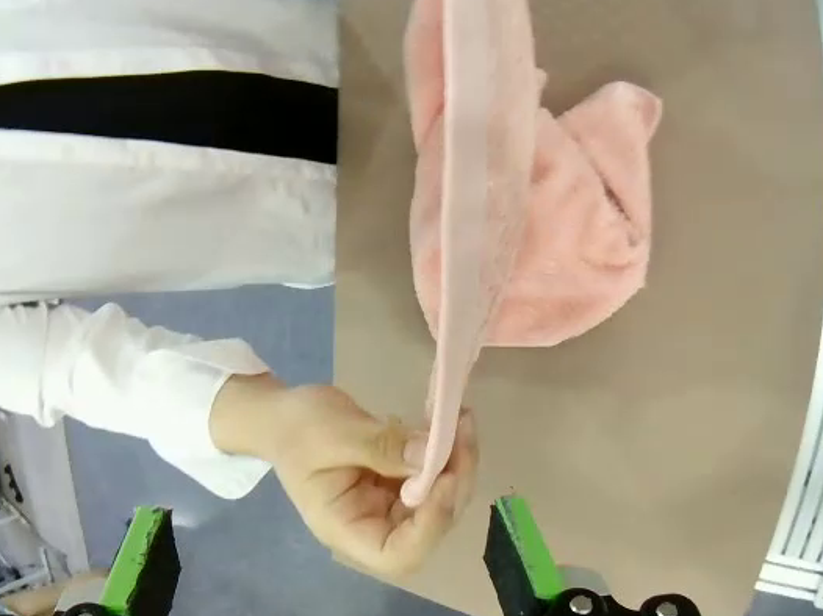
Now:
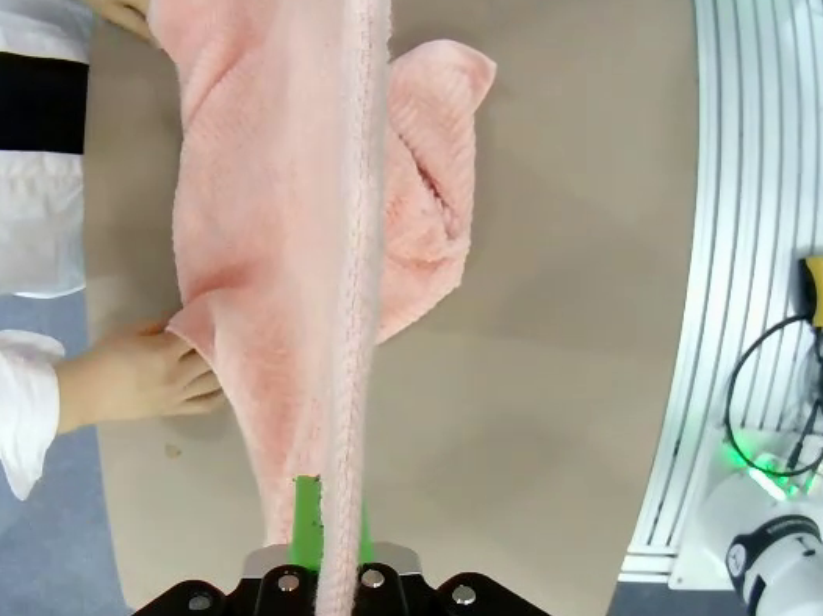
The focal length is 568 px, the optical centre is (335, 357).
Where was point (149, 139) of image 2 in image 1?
[389, 161]
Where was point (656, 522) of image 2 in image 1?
[809, 536]
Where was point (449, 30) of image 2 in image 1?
[624, 72]
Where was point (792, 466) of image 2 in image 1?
out of view
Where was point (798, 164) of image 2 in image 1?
out of view
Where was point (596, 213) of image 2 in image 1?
[750, 228]
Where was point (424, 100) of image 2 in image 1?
[605, 132]
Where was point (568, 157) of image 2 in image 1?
[725, 179]
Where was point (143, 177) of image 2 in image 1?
[384, 191]
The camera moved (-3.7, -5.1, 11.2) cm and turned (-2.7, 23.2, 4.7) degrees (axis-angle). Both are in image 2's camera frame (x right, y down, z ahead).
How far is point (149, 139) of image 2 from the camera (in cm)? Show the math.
Match in image 1: (389, 161)
Lens distortion: too large to triangulate
Depth ≈ 51.8 cm
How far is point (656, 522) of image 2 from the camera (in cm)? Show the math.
Match in image 1: (809, 536)
Lens distortion: too large to triangulate
Depth ≈ 64.5 cm
